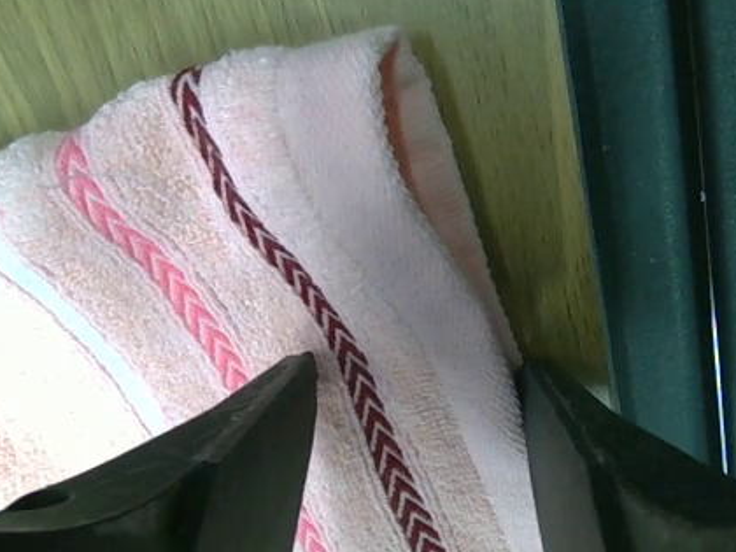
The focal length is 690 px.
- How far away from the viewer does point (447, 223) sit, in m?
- Approximately 0.136 meters
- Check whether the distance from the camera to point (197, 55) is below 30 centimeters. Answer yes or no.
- Yes
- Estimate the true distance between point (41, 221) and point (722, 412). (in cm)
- Approximately 15.5 centimeters
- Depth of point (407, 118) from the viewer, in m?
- Approximately 0.130 meters
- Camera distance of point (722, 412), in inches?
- Approximately 5.5 inches
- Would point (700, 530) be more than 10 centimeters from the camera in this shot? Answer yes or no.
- No
